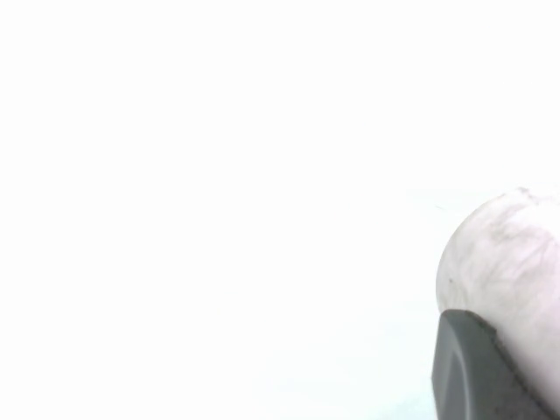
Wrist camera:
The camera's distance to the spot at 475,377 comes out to 3 inches.
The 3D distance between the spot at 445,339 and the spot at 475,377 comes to 1 inch.
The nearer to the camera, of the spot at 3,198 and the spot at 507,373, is the spot at 507,373.
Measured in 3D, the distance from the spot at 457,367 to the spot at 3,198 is 16 inches.
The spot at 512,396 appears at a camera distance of 3 inches.
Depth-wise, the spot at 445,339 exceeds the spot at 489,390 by 1 inch.
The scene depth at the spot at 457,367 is 4 inches.
